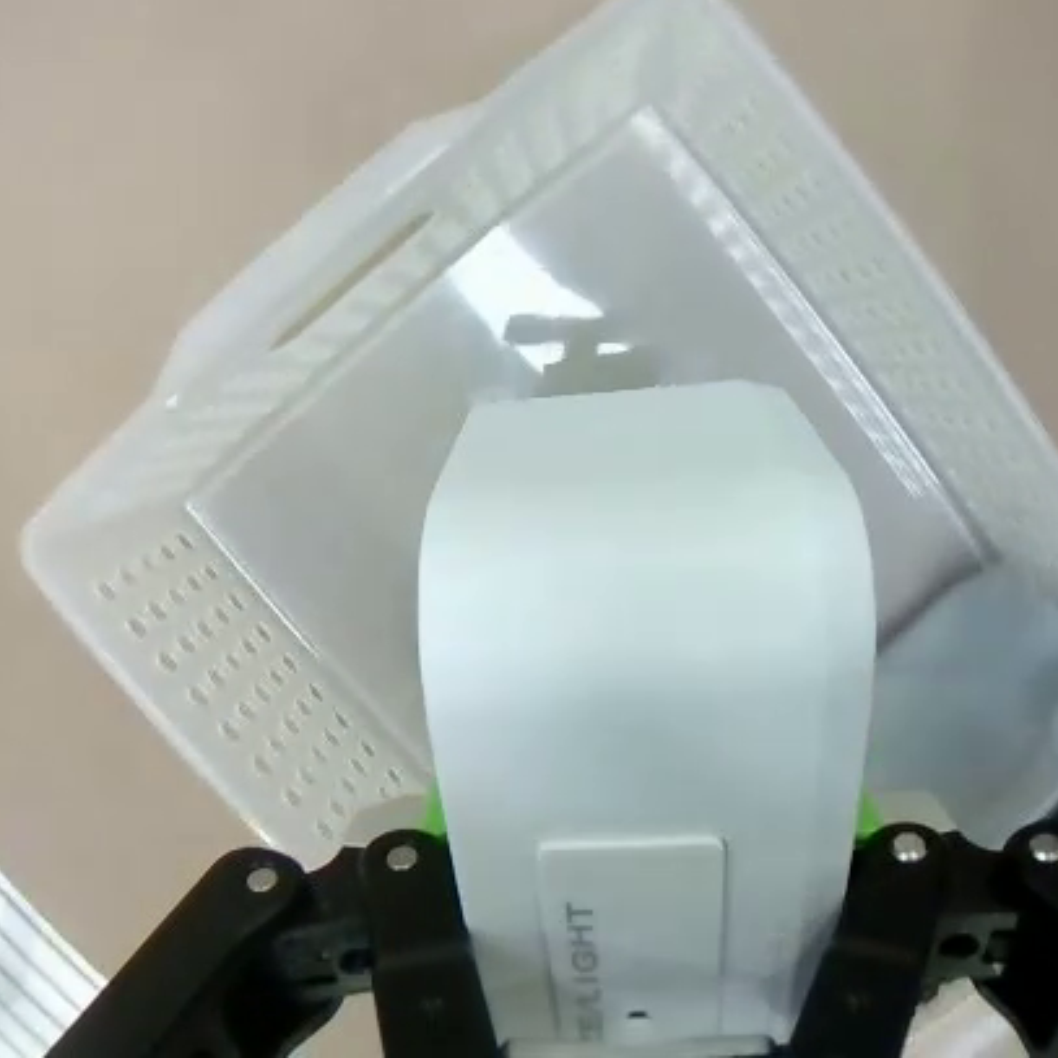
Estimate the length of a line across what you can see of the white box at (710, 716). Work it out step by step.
Actual size ≈ 4.5 cm
Opposite edges: (427, 716), (869, 716)
Size in pixels = 869 - 427 = 442 px
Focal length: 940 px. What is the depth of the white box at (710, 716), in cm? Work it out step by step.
Distance = focal length * actual size / size in pixels = 940 * 4.5 / 442 = 9.6 cm
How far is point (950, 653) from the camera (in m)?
0.252
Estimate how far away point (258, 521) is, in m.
0.279
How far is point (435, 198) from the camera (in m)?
0.215
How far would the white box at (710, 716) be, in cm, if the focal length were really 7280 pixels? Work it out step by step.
Distance = focal length * actual size / size in pixels = 7280 * 4.5 / 442 = 74.1 cm
